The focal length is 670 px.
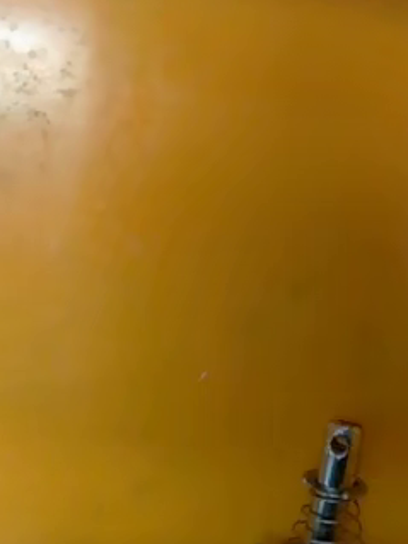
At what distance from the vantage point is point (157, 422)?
0.104 metres

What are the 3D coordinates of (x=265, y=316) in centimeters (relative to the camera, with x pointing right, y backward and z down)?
(0.9, -10.2, 0.7)

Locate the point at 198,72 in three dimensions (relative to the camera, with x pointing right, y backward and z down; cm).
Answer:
(-0.1, -9.6, -2.8)

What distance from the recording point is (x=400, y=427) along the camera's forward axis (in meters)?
0.107

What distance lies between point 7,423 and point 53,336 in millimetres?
16

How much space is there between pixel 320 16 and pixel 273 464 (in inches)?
2.67

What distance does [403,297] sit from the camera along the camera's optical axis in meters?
0.103

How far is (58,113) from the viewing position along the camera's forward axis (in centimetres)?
9.6

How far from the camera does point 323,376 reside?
0.342 ft

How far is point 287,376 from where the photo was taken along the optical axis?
10.4 centimetres

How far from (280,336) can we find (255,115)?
0.109ft

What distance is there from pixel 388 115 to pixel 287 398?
45 mm

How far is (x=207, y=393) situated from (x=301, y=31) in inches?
2.16

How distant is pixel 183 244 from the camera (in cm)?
10.0

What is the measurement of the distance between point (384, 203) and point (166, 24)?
4.1 cm

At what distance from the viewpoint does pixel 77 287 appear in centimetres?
10.0

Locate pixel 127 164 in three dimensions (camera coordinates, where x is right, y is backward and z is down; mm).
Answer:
(-11, -98, -15)

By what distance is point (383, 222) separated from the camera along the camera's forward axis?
10.1 cm
